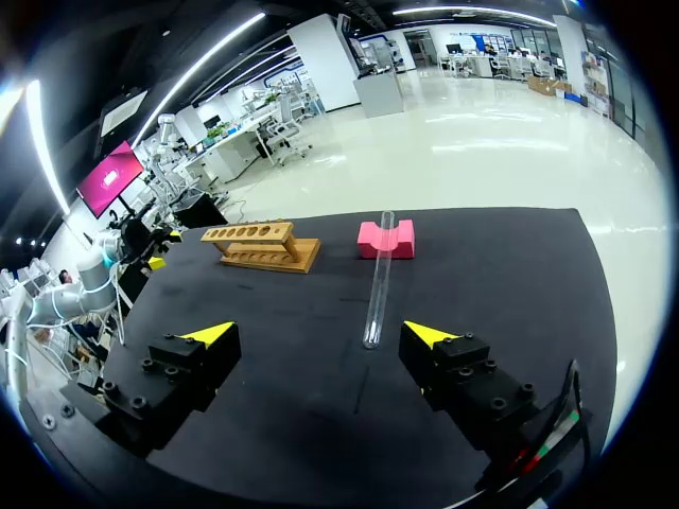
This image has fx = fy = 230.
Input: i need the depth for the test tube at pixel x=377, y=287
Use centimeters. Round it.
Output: That's 29 centimeters.
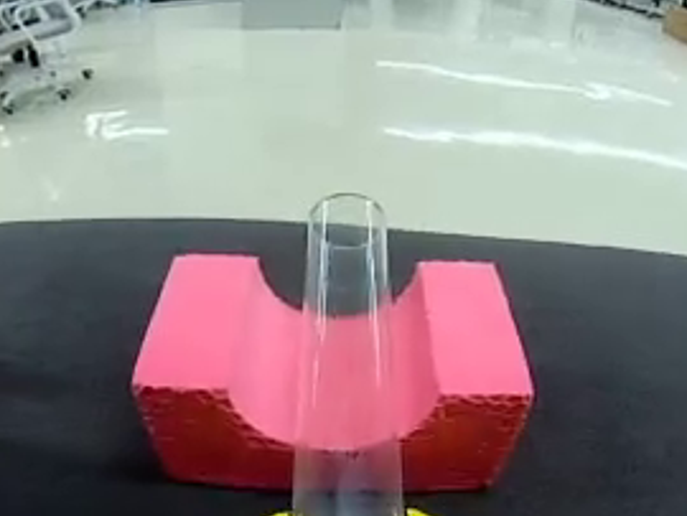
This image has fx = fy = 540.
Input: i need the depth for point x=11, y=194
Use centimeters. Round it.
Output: That's 180 centimeters.
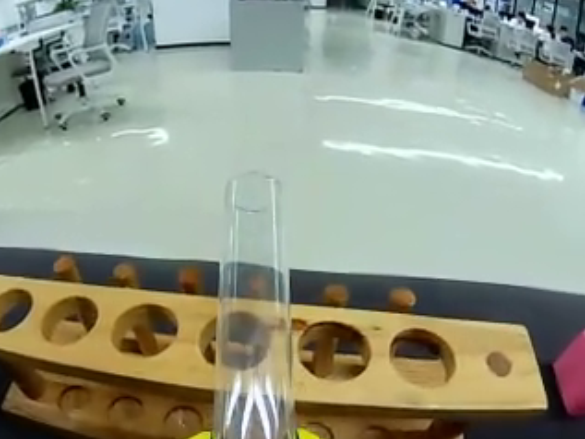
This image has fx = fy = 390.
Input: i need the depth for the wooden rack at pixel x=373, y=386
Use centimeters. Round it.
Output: That's 10 centimeters.
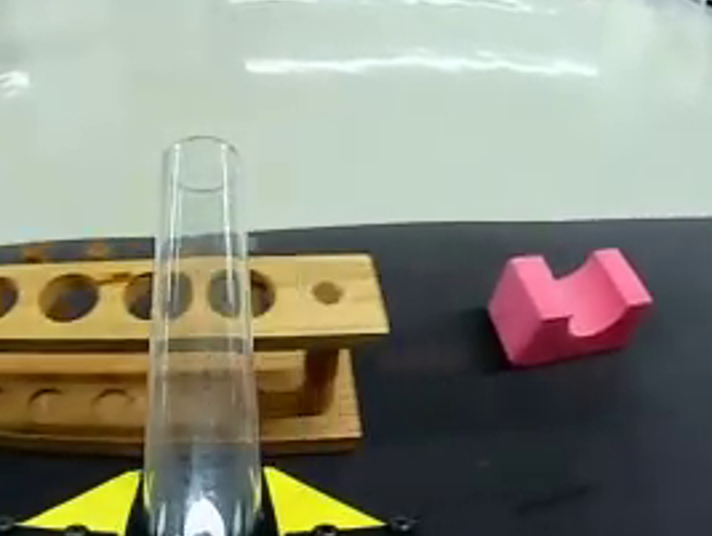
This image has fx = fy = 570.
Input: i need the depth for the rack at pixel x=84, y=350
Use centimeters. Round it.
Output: That's 17 centimeters.
